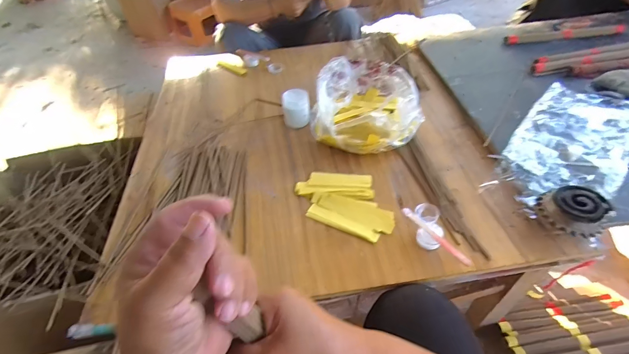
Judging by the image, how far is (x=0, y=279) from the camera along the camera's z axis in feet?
1.729

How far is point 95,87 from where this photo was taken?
63.33 inches

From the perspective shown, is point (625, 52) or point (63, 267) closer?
point (63, 267)

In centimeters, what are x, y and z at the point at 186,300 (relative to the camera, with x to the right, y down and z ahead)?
(-7.1, 6.9, 17.8)

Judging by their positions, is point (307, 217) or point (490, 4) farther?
point (490, 4)

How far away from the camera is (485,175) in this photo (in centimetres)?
57.3

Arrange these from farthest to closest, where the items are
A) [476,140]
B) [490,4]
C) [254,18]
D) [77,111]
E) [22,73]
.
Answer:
[490,4] → [22,73] → [77,111] → [254,18] → [476,140]

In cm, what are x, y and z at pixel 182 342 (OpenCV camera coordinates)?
(-7.3, 9.2, 17.6)

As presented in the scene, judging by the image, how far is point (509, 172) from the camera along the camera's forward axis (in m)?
0.549

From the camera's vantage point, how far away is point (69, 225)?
0.589 m

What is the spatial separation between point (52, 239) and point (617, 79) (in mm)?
1143

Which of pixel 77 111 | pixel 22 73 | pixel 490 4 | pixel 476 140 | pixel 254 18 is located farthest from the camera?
pixel 490 4

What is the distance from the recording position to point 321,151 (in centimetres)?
64.5

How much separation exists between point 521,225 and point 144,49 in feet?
6.953

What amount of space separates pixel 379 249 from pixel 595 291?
2.372ft

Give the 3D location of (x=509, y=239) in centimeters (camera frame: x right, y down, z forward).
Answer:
(30.2, 9.7, 49.2)

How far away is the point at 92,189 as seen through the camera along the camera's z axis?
2.227 feet

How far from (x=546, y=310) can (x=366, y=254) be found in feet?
1.969

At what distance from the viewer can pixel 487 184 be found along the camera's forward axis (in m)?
0.546

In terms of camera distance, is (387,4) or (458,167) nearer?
(458,167)

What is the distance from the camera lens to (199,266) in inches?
6.86

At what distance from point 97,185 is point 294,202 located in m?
0.450

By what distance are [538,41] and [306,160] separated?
744 mm
